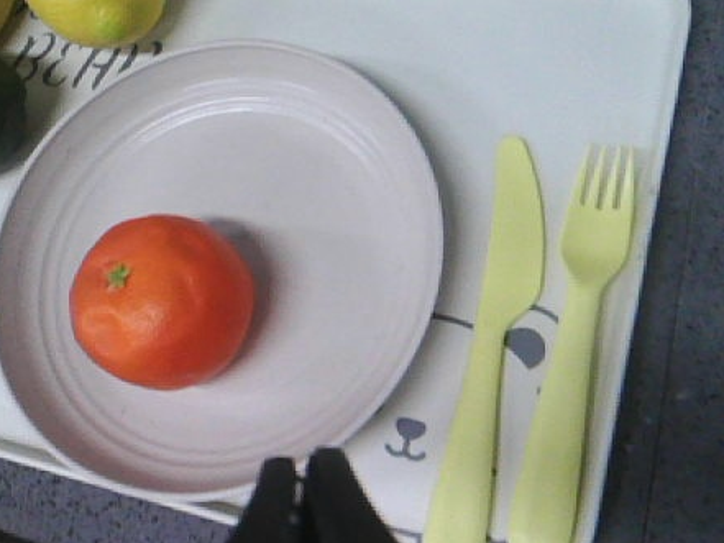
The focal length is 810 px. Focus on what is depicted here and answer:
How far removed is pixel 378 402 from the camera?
29.6cm

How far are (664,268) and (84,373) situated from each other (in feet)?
0.795

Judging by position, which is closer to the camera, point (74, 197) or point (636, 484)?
point (636, 484)

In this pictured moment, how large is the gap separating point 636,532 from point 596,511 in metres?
0.019

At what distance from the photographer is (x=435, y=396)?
318 mm

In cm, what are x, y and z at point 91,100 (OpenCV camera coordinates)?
(-12.3, -7.8, 36.3)

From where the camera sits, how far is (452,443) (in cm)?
30.7

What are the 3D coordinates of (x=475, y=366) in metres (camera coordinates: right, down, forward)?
(0.043, 0.037, 0.315)

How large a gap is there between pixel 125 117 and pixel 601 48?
0.214m

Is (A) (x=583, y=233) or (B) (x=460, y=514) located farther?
(A) (x=583, y=233)

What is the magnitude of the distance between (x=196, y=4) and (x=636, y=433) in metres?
0.281

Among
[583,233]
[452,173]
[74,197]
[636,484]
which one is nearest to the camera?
[636,484]

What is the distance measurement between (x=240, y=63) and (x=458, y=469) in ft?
0.693

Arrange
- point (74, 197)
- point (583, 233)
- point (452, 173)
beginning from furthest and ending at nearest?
1. point (74, 197)
2. point (452, 173)
3. point (583, 233)

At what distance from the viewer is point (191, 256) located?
29.4 centimetres

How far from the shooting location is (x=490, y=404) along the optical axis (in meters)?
0.310

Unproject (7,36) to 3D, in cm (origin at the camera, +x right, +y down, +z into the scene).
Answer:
(-18.5, -12.2, 41.5)

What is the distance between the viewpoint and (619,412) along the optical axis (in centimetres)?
30.6

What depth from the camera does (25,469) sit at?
343mm

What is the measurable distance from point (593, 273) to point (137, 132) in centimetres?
21.7

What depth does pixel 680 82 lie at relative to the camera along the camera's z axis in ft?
1.121

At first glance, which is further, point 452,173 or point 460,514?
point 452,173

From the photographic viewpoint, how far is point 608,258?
12.37 inches
